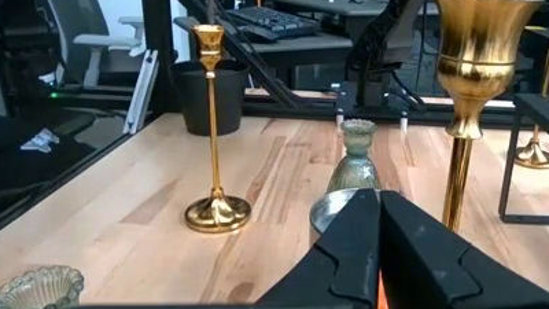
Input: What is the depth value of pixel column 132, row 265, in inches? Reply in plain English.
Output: The camera sees pixel column 132, row 265 at a depth of 16.4 inches.
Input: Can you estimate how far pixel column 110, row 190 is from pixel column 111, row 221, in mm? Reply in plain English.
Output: The straight-line distance between pixel column 111, row 221 and pixel column 110, row 190 is 75 millimetres.
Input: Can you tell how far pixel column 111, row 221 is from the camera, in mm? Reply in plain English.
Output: Pixel column 111, row 221 appears at a camera distance of 486 millimetres.
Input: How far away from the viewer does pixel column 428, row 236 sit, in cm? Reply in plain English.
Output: From the lens, pixel column 428, row 236 is about 7.5 centimetres away.
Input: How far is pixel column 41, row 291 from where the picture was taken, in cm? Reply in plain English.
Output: Pixel column 41, row 291 lies at roughly 24.8 centimetres from the camera.
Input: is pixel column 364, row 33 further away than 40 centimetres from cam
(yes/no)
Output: Yes
